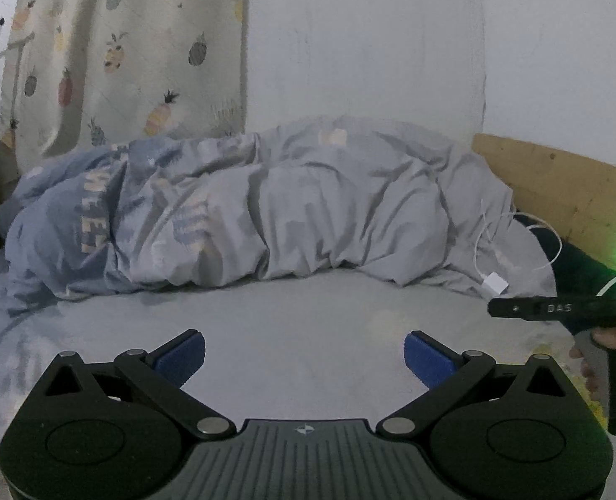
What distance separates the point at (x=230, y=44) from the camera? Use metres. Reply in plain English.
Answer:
From the lens, the point at (x=230, y=44) is about 0.786 m away.
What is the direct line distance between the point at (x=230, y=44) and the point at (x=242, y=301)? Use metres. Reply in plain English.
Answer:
distance from the point at (x=230, y=44) to the point at (x=242, y=301) is roughly 0.780 m
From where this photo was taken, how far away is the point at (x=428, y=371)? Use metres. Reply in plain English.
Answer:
The point at (x=428, y=371) appears at a camera distance of 0.110 m.
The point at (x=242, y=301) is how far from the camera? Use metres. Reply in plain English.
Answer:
The point at (x=242, y=301) lies at roughly 0.498 m from the camera.
